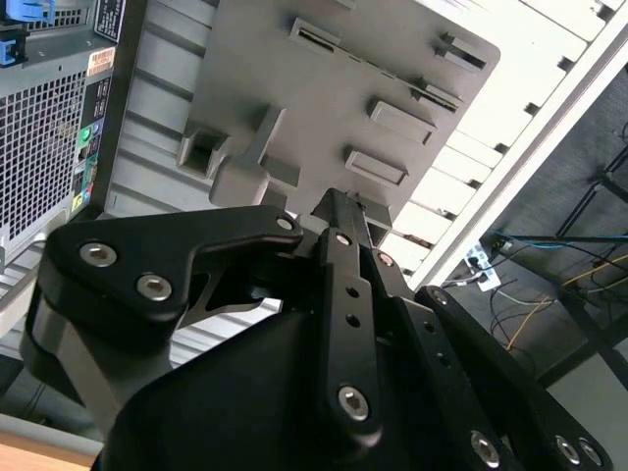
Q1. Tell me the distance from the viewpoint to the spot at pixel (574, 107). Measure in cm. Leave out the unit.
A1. 33.0

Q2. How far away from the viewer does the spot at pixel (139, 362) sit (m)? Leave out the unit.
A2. 0.071

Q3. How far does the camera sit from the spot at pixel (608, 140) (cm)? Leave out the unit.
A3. 117.3

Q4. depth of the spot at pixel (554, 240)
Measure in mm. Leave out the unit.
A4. 1226

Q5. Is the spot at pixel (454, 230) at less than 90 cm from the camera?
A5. yes

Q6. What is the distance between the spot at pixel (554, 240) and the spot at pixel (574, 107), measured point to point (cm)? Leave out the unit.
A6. 105.9

